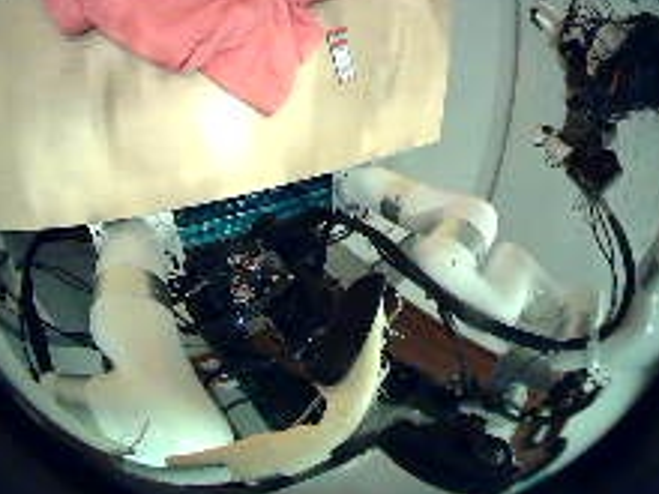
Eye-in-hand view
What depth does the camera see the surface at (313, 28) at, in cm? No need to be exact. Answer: 20
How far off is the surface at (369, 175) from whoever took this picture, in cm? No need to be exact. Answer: 45
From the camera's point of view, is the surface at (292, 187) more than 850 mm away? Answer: no
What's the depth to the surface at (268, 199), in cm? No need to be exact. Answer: 42
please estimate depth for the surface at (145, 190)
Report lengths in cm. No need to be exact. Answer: 24
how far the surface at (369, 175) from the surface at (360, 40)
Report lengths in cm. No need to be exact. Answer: 27
